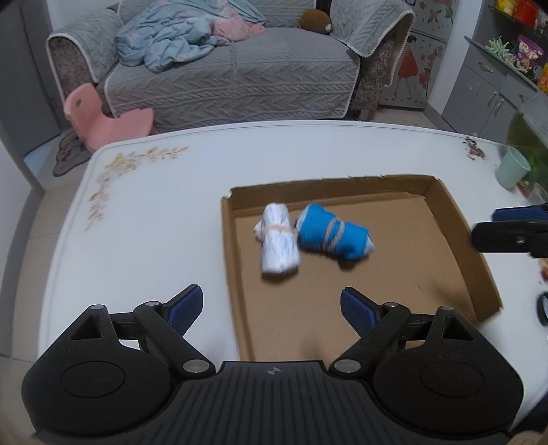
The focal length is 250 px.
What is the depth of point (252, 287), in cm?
27.3
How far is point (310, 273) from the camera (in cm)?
28.3
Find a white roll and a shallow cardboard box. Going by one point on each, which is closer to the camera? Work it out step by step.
White roll: pixel (280, 257), depth ≈ 26.0 cm
Shallow cardboard box: pixel (423, 265), depth ≈ 29.3 cm
Compare the depths: 26.0 < 29.3
Answer: white roll
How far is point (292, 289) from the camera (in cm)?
27.5
